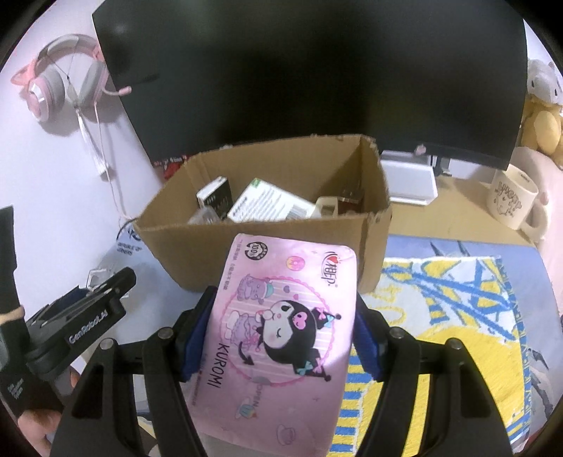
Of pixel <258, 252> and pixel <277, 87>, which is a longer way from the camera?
Pixel <277, 87>
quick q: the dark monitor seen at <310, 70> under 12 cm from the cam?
No
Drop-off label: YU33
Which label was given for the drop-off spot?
The drop-off label is YU33.
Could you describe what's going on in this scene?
A pink rounded item with a cartoon character is at the front, between the black jaws of a gripper. Behind it, an open cardboard box with a few small things inside sits on a desk in front of a big dark screen. Headphones hang on the wall to the left, and a yellow-and-blue cloth and a white mug are on the right.
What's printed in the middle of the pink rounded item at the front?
A black-and-white cartoon character.
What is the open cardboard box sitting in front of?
The cardboard box is in front of the big dark screen.
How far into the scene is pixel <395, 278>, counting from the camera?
About 20.6 cm
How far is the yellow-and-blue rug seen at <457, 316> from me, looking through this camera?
About 15.3 cm
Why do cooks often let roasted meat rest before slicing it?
Resting helps the meat hold on to its juices when it is cut.
